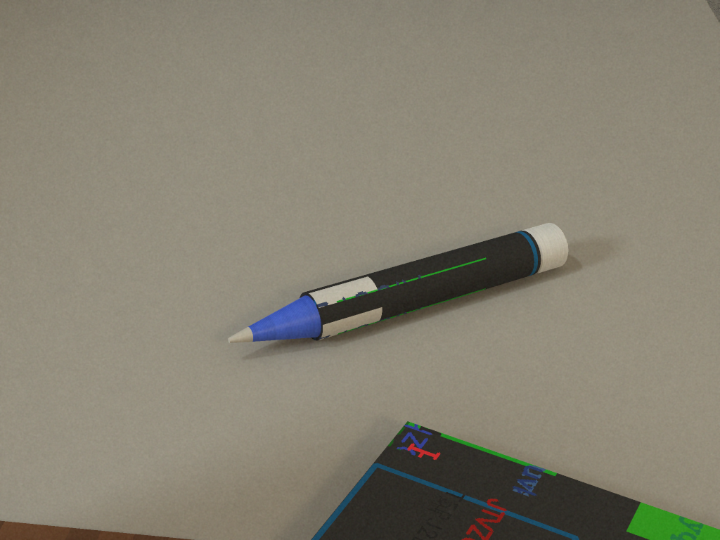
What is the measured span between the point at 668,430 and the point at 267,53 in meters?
0.363

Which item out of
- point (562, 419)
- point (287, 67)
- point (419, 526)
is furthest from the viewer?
point (287, 67)

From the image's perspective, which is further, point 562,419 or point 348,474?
point 562,419

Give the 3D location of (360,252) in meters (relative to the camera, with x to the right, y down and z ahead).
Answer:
(0.000, -0.007, 0.502)

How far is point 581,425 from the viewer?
40.8 cm

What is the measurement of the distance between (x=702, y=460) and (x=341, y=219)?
19.4 cm

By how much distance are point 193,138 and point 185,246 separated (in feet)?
0.336

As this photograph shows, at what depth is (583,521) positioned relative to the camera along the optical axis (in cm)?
35.0

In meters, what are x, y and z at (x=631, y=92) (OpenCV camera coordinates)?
(0.143, -0.094, 0.652)

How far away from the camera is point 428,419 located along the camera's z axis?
40.9 centimetres

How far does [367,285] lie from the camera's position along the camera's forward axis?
446 millimetres

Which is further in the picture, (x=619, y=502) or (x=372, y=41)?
(x=372, y=41)

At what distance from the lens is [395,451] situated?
14.74 inches

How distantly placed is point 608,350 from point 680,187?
0.142 metres

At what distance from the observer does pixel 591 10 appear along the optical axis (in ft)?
2.498

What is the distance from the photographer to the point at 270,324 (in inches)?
17.01

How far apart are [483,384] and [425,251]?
0.092m

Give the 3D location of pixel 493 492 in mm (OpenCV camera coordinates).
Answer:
(39, 65, 360)

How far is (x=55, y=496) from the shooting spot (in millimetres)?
372

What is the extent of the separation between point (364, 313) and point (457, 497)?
10.4cm

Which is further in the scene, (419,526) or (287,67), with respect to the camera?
(287,67)

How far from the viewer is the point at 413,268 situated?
45.7cm

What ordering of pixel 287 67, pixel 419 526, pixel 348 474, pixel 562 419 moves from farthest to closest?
pixel 287 67
pixel 562 419
pixel 348 474
pixel 419 526
